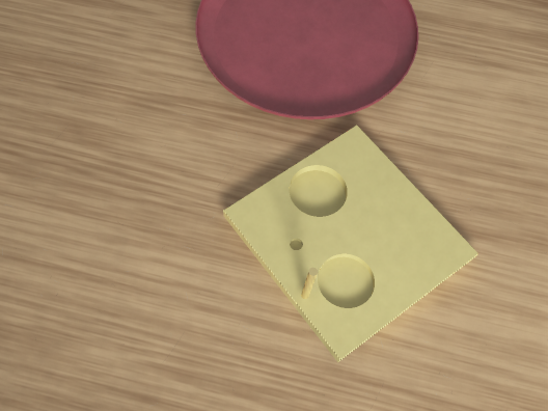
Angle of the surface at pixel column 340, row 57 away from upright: 90°
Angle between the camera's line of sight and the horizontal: 63°
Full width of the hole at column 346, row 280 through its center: 4.4 cm
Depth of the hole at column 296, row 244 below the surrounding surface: 0.4 cm
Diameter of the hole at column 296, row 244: 1.0 cm
